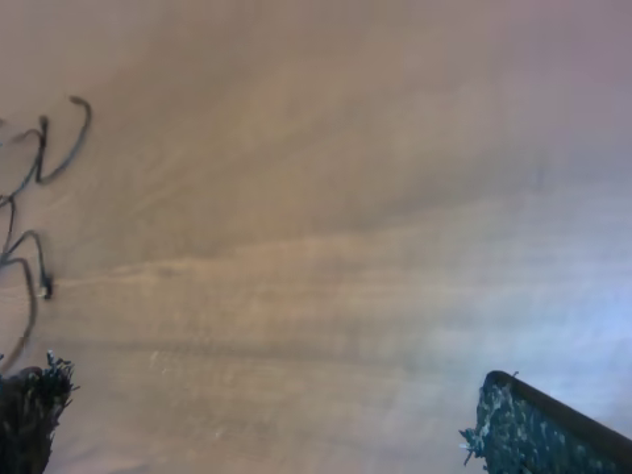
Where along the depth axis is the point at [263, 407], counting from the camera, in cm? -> 28 cm
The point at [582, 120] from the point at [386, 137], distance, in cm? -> 11 cm
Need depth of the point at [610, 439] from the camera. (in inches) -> 3 in
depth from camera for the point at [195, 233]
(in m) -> 0.37 m
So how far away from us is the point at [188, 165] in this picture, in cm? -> 41 cm
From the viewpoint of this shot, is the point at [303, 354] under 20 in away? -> Yes
